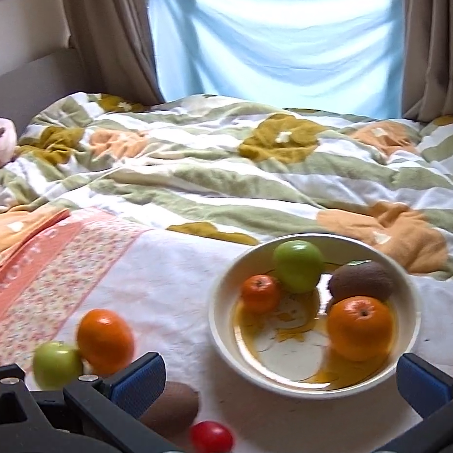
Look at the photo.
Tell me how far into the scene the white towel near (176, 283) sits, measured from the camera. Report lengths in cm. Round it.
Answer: The white towel near (176, 283) sits about 41 centimetres away.
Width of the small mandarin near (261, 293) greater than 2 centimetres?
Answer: yes
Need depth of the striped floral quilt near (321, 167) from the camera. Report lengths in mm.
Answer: I'd say 882 millimetres.
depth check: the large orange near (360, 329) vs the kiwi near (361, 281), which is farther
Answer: The kiwi is more distant.
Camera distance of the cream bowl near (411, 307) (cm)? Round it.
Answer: 33 centimetres, roughly.
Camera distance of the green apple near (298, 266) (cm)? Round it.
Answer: Roughly 35 centimetres from the viewpoint.
